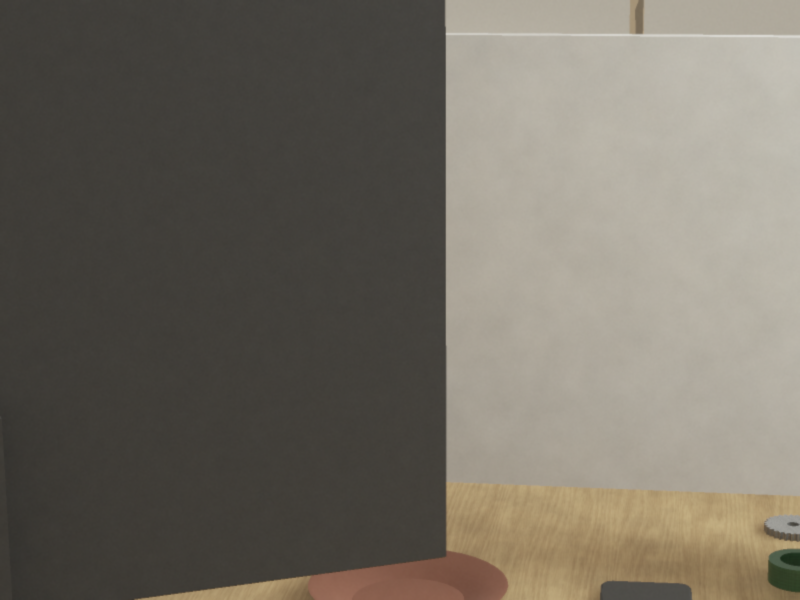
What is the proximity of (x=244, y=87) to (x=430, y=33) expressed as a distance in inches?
4.69

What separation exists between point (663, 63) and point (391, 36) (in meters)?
0.903

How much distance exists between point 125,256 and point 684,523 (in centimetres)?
76.6

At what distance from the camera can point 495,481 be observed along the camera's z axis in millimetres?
2146

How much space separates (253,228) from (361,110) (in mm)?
96

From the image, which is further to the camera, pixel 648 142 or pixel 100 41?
pixel 648 142

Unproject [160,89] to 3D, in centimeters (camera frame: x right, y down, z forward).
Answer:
(-13.8, -12.1, 112.0)

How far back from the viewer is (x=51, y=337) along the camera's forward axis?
113.0 centimetres

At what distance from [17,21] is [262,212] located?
0.598 ft

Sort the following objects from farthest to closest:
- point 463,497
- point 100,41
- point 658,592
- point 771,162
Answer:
1. point 771,162
2. point 463,497
3. point 658,592
4. point 100,41

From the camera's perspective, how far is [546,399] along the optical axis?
2116mm

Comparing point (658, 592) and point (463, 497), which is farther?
point (463, 497)

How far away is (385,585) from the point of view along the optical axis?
1.588m

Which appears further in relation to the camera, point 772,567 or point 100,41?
point 772,567

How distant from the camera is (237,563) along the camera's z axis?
3.940 feet

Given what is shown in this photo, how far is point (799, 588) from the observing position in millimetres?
1577

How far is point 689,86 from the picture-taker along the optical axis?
6.614 ft

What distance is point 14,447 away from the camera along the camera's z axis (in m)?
1.137

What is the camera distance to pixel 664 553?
65.57 inches

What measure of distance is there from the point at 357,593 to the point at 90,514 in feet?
1.478

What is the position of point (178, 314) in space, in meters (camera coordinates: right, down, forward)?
(-0.131, 0.009, 1.153)

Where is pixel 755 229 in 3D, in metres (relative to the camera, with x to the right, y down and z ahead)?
(0.374, -0.074, 2.041)

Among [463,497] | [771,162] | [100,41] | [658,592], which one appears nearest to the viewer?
[100,41]
